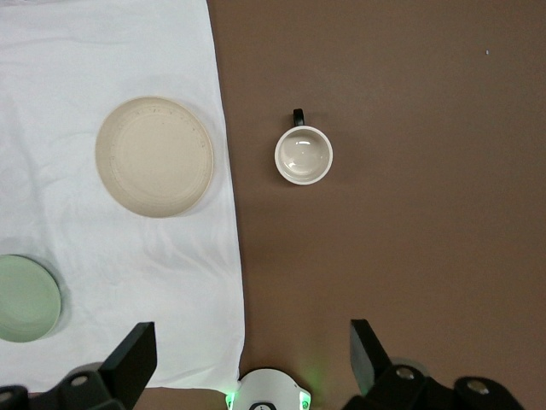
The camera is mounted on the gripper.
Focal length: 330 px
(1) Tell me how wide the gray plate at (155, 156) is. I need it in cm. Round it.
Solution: 23
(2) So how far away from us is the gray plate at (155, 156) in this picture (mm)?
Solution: 640
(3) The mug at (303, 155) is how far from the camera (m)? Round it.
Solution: 0.62
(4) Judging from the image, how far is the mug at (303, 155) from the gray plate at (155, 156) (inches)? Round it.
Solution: 11
